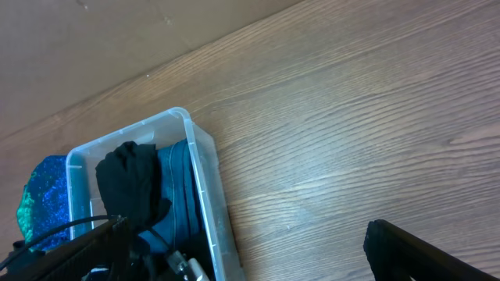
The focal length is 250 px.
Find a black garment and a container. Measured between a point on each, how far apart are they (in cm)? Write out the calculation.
Black garment: pixel (127, 171), depth ≈ 46.1 cm
Container: pixel (169, 127), depth ≈ 47.1 cm
Offset across the image ≈ 10.9 cm
Depth offset = 47.1 − 46.1 = 1.0 cm
Straight-line distance = √(offset across the image² + depth offset²) = √(10.9² + 1.0²) = 10.9 cm
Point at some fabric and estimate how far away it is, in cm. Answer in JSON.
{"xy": [44, 209], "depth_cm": 58.1}
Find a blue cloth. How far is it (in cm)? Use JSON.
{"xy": [181, 225], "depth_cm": 45.6}
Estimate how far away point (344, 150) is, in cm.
46.7
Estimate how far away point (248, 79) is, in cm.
55.8
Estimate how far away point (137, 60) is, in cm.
61.1
